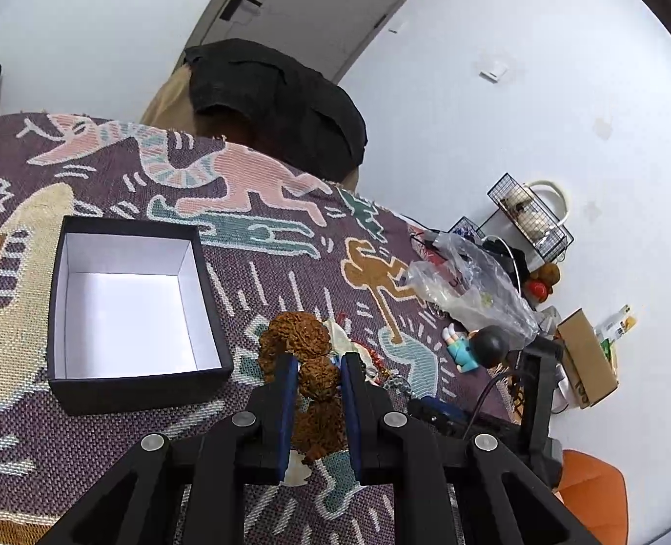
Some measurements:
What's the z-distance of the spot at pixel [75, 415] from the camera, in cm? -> around 11.5cm
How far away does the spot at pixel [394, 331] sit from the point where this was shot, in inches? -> around 15.1in
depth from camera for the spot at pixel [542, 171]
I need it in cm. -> around 77.3cm
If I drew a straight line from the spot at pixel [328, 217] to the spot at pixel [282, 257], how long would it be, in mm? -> around 164mm
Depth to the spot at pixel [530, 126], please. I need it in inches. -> around 31.2in
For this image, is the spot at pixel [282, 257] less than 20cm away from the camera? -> no
